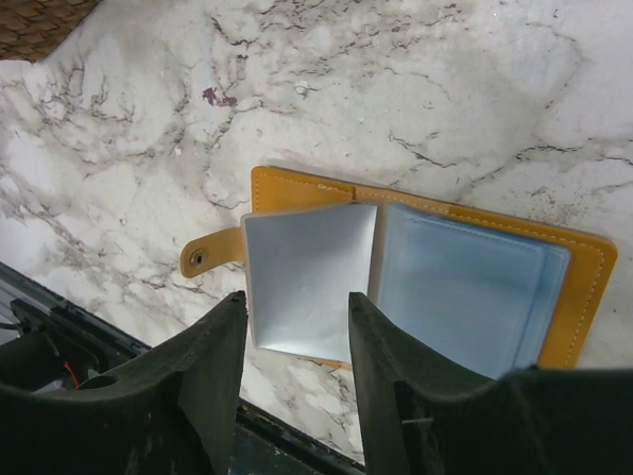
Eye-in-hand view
**Question:** Is the surface at x=407, y=359 nearer to the camera than the surface at x=293, y=409, or the other way round?
**Answer:** the surface at x=407, y=359

**Question:** Hey, which is nearer the camera, the surface at x=396, y=269 or the surface at x=261, y=152?
**Answer:** the surface at x=396, y=269

**Question:** Length of the straight line joining the surface at x=407, y=359 and the surface at x=245, y=424?
**Answer:** 27 cm

